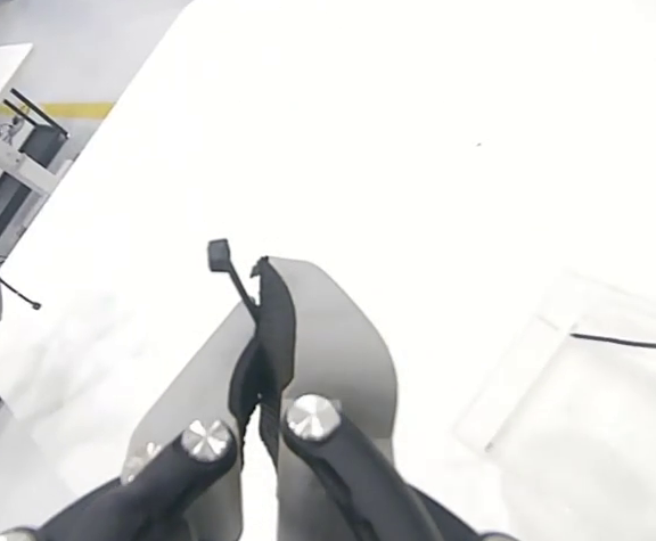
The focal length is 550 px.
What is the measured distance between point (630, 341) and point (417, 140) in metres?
0.197

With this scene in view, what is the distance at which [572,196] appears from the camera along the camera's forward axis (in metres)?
0.309

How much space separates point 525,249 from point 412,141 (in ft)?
0.412

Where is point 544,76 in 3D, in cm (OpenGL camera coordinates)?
(13.7, 12.2, -36.0)

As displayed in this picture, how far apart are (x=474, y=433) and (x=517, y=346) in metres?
0.051

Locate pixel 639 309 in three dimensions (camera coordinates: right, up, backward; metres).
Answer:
(0.147, -0.020, -0.263)

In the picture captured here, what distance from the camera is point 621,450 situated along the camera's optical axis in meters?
0.235

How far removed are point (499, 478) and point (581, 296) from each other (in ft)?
0.333

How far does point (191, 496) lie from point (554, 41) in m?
0.386

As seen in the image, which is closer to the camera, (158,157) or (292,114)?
(292,114)

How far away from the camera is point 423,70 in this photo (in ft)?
1.375

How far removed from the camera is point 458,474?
0.850 ft

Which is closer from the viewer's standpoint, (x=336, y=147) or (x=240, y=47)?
(x=336, y=147)

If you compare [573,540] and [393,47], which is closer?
[573,540]

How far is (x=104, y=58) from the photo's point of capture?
2.583 meters

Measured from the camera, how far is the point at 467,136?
0.367 meters

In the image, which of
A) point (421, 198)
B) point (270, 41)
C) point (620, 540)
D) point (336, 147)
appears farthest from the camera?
point (270, 41)

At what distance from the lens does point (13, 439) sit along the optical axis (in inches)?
60.78

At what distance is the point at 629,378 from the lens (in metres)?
0.249

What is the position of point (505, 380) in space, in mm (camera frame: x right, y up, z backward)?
(90, -58, -274)

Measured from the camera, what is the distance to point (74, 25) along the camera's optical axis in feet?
10.005

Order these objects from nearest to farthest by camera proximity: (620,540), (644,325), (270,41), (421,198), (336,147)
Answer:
(620,540)
(644,325)
(421,198)
(336,147)
(270,41)

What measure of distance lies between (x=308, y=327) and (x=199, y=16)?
27.91 inches
